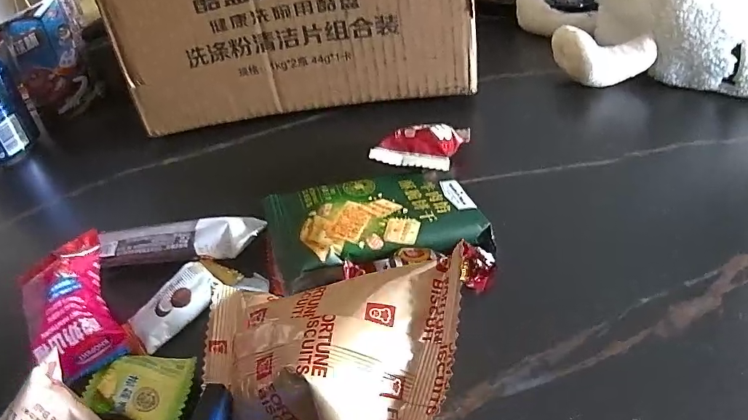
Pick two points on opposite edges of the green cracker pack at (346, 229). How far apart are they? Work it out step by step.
Actual span ≈ 8.8 cm
Edge pixels: (269, 245), (475, 203)
Apparent span = √((475 − 269)² + (245 − 203)²) = 210 px
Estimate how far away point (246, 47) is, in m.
0.249
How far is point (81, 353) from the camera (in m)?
0.164
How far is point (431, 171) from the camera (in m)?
0.195
